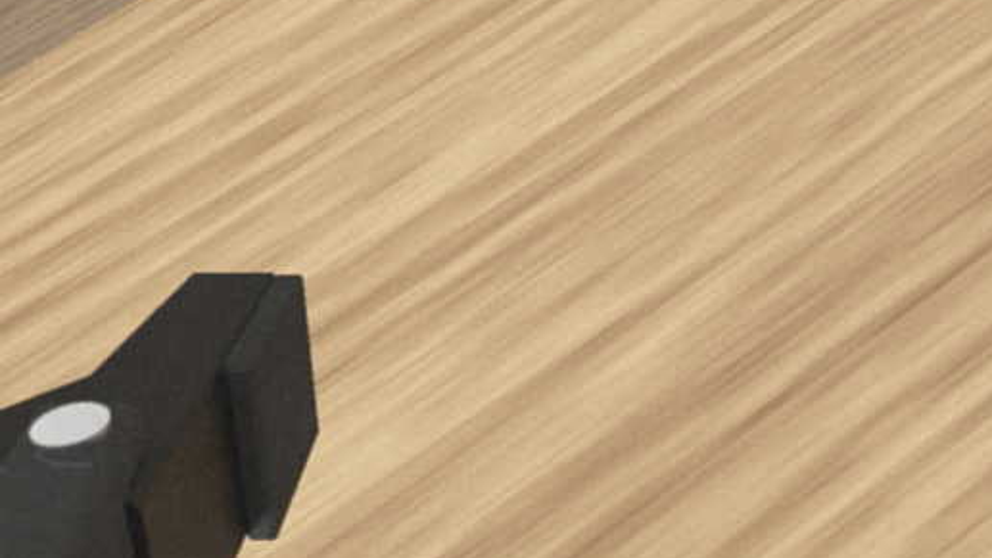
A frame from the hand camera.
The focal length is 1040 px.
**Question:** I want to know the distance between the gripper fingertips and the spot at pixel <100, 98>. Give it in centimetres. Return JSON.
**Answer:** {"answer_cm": 18.8}

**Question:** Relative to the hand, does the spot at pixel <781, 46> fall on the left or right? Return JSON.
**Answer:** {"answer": "right"}

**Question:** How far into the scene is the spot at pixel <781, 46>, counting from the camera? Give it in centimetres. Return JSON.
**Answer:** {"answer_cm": 22.5}

